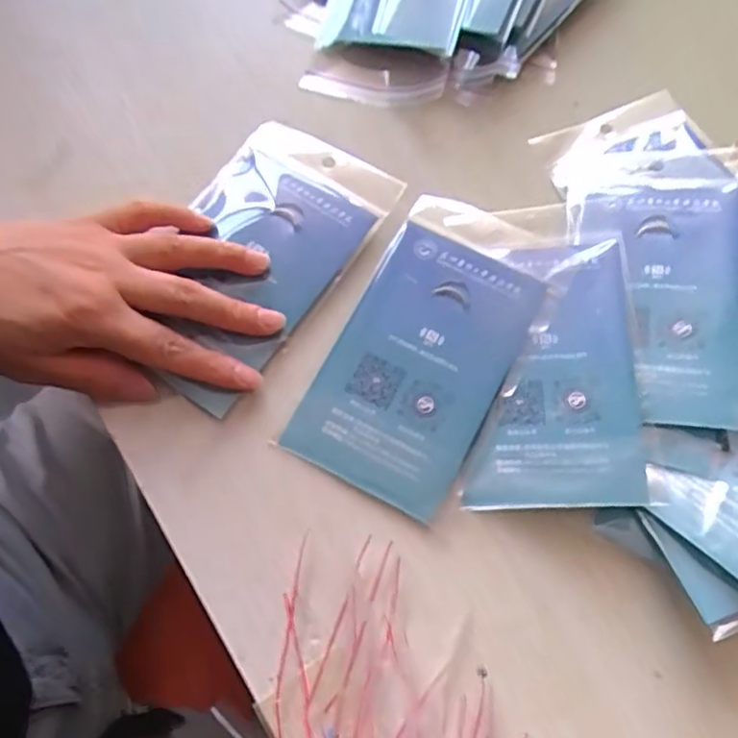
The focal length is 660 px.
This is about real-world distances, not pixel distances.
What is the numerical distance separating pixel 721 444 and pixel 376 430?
0.16 metres

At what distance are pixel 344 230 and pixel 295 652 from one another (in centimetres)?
20.8

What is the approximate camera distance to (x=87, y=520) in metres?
0.49

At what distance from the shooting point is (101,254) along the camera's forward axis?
0.985 ft

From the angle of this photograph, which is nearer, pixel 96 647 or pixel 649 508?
pixel 649 508

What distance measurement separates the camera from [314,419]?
0.31m

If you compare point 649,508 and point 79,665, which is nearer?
point 649,508

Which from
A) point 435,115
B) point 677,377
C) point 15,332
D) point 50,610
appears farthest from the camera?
point 50,610

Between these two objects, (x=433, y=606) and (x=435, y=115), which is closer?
(x=433, y=606)

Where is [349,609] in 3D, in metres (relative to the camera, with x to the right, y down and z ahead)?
(-0.009, 0.104, 0.286)

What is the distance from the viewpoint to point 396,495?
0.993 feet

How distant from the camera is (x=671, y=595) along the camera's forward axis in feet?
0.96

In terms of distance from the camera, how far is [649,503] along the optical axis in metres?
0.29

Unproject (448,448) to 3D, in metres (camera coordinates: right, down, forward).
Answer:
(0.037, 0.037, 0.310)

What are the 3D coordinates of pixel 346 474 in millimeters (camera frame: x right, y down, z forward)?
(-10, 49, 306)

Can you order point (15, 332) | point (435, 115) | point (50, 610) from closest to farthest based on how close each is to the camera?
point (15, 332)
point (435, 115)
point (50, 610)

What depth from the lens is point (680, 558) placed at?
0.28 meters

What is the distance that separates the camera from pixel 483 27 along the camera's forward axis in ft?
1.29

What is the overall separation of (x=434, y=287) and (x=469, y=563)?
136 mm

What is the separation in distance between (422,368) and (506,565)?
9.9cm

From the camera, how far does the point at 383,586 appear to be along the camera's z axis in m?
0.29

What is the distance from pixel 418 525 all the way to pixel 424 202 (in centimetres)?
17.2

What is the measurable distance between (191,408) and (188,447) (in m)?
0.02
